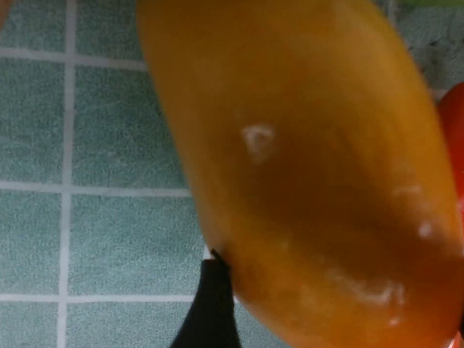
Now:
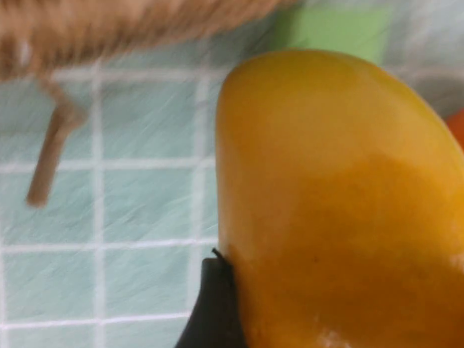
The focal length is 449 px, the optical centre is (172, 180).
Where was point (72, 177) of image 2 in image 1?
[25, 72]
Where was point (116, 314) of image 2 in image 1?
[85, 291]
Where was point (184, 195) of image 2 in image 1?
hidden
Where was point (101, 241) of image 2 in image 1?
[70, 183]
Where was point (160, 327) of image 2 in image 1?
[151, 313]
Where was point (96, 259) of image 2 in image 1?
[61, 209]
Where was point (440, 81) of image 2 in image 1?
out of view
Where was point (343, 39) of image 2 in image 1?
out of view
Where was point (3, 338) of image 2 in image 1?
out of view
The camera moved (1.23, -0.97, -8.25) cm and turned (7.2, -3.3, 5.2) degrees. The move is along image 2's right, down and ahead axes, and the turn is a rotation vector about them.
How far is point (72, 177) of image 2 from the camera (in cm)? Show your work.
Same point in image 1: (25, 72)
Lens distortion: small
With the camera's turn undone = (25, 72) rotated by (-7.2, 3.3, -5.2) degrees = (49, 143)
Parallax in y = 143 - 177 = -34 px
Pixels from centre = 143 - 180 = -37 px
Depth = (focal length * move down - pixels from centre * move ahead) / parallax = (449 * (-0.97) - (-37) * (-8.25)) / (-34) = (-435.53 - 305.25) / (-34) = -740.78 / (-34) = 21.8 cm
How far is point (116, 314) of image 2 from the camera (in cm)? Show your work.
Same point in image 1: (85, 291)
Lens distortion: small
With the camera's turn undone = (85, 291) rotated by (-7.2, 3.3, -5.2) degrees = (122, 358)
Parallax in y = 358 - 314 = 44 px
Pixels from centre = 358 - 180 = 178 px
Depth = (focal length * move down - pixels from centre * move ahead) / parallax = (449 * (-0.97) - 178 * (-8.25)) / 44 = (-435.53 - (-1468.5)) / 44 = 1032.97 / 44 = 23.5 cm
